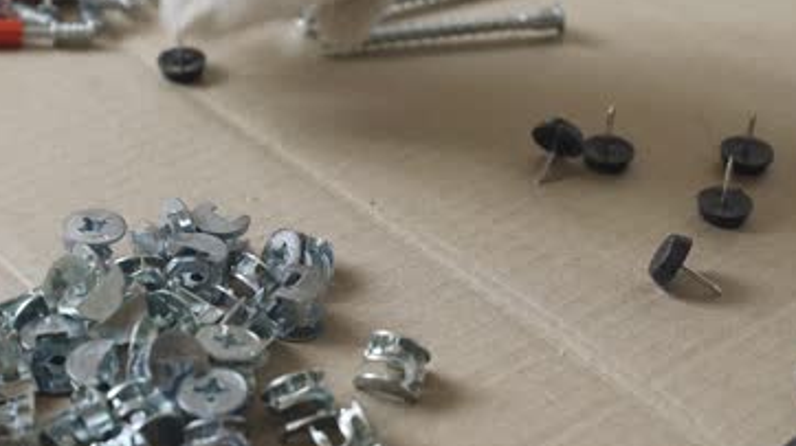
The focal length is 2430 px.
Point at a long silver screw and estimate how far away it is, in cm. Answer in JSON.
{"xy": [456, 31], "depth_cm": 61.4}
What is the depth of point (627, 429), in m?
0.503
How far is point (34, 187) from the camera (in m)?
0.561
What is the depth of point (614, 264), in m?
0.544
